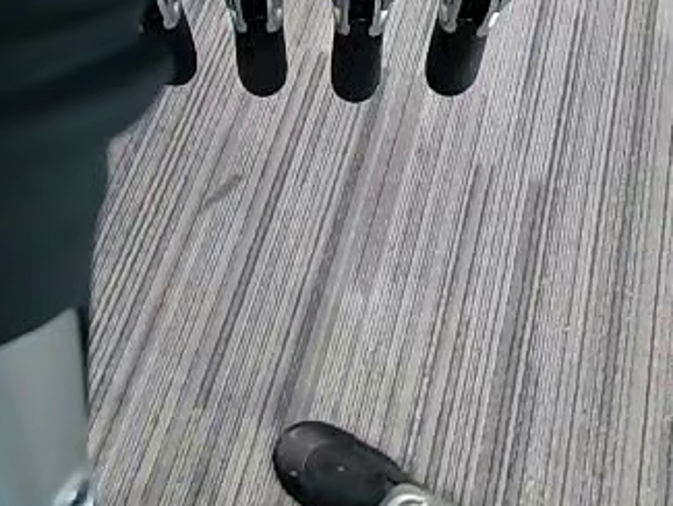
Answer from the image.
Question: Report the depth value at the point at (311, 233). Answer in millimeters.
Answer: approx. 595 mm

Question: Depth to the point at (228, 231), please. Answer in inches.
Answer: approx. 23.3 in

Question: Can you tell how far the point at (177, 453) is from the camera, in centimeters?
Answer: approx. 53.4 cm

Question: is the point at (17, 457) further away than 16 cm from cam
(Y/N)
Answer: N

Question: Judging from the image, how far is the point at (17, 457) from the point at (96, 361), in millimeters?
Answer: approx. 514 mm

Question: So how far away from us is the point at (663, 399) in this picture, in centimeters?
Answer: approx. 57.6 cm

